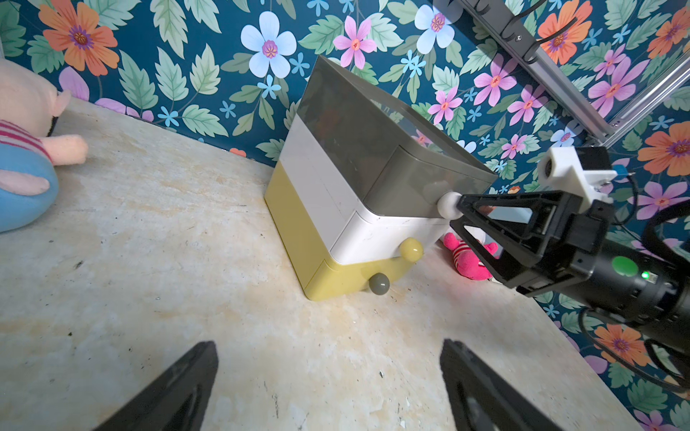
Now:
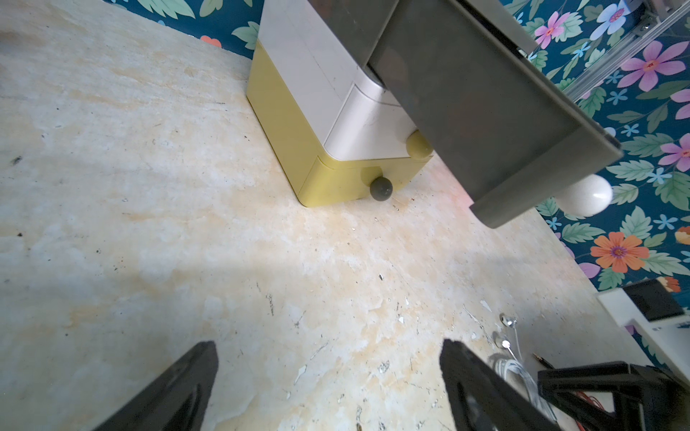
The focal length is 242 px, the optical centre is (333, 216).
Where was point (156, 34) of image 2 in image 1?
[197, 150]
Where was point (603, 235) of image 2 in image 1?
[602, 326]
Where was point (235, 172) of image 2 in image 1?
[251, 269]
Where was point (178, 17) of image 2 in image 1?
[215, 136]
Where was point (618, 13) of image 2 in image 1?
[566, 135]
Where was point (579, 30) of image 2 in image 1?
[538, 146]
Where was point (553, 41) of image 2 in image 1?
[518, 153]
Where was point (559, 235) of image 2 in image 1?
[558, 324]
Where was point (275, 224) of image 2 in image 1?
[283, 319]
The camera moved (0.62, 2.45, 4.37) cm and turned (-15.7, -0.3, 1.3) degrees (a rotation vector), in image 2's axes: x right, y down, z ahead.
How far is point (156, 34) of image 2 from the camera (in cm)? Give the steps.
In image 1: (197, 150)
Lens distortion: small, but non-square pixels can throw off triangulation
Depth ≈ 33.1 cm
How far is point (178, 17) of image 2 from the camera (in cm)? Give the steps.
In image 1: (215, 136)
Lens distortion: small, but non-square pixels can throw off triangulation
Depth ≈ 36.8 cm
